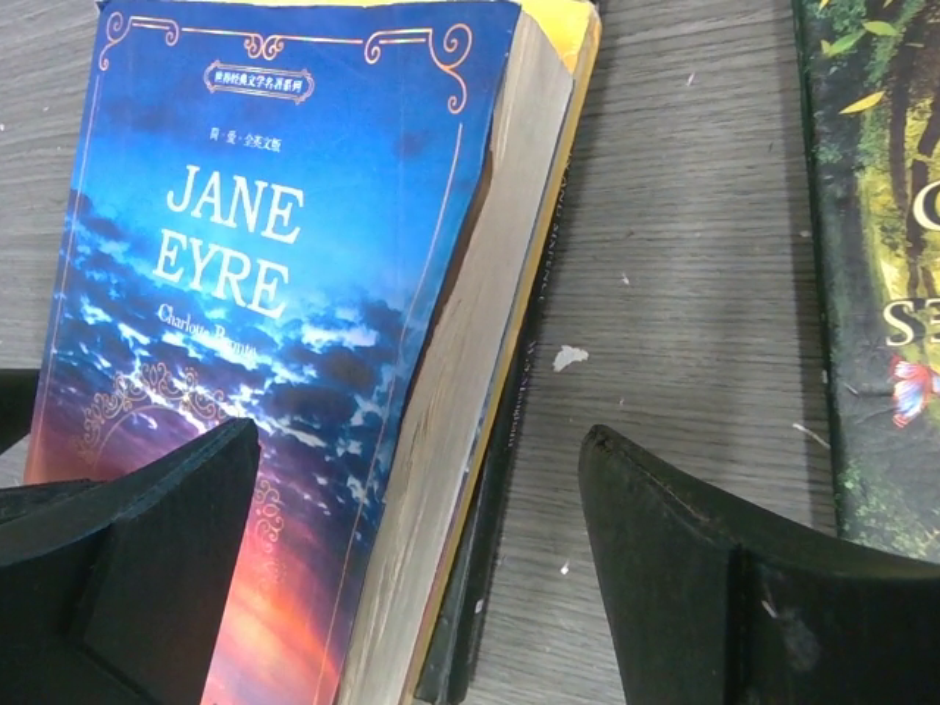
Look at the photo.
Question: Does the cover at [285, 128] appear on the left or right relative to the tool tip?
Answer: left

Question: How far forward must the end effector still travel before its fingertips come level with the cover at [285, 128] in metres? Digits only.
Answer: 0.061

